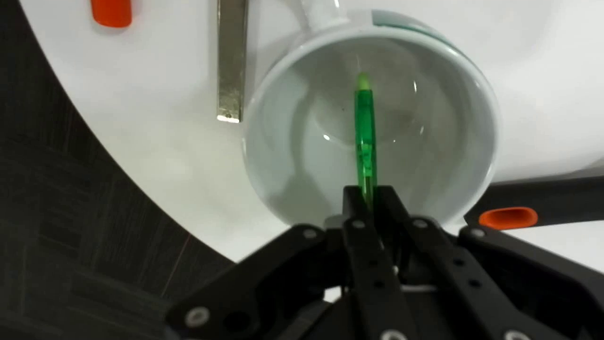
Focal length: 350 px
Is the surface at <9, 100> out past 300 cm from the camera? Nope.
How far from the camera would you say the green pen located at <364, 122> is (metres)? 0.179 m.
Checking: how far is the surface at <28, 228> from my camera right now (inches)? 54.8 in.
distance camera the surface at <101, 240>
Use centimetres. 139.4 cm.
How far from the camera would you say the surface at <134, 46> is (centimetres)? 22.9 cm.
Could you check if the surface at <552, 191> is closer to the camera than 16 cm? Nope.
